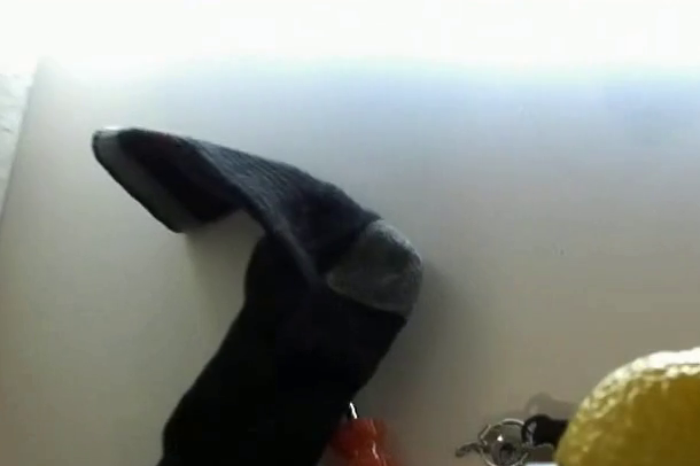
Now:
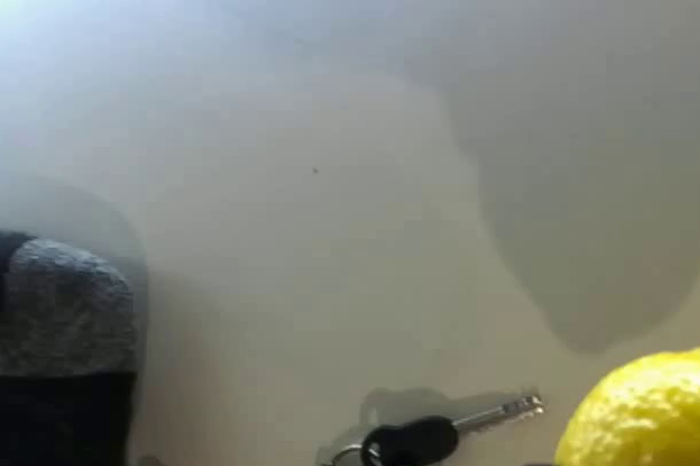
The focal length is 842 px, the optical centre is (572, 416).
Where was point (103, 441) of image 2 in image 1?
[371, 352]
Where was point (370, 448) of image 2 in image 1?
[529, 425]
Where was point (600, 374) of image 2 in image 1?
hidden
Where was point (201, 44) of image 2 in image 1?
[526, 154]
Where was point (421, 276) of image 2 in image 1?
[603, 336]
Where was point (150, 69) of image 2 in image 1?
[488, 154]
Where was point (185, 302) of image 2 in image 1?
[445, 293]
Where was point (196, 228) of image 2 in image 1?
[474, 254]
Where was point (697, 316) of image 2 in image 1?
out of view
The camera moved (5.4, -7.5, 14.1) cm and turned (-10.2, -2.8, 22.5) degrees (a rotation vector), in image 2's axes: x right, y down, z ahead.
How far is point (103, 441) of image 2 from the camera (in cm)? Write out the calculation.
In image 1: (371, 352)
Lens distortion: small
Without the rotation = (371, 352) rotated by (10.2, 2.8, -22.5) degrees = (371, 279)
Parallax in x = 371 - 103 = 268 px
Pixels from centre = 371 - 572 = -201 px
Depth = (focal length × move right - pixels from centre × move ahead) / parallax = (842 × 5.4 - (-201) × 14.1) / 268 = (4546.8 - (-2834.1)) / 268 = 7380.9 / 268 = 27.5 cm
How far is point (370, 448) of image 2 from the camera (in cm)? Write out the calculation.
In image 1: (529, 425)
Lens distortion: small
Without the rotation = (529, 425) rotated by (10.2, 2.8, -22.5) degrees = (546, 286)
Parallax in x = 546 - 370 = 176 px
Pixels from centre = 546 - 572 = -26 px
Depth = (focal length × move right - pixels from centre × move ahead) / parallax = (842 × 5.4 - (-26) × 14.1) / 176 = (4546.8 - (-366.6)) / 176 = 4913.4 / 176 = 27.9 cm
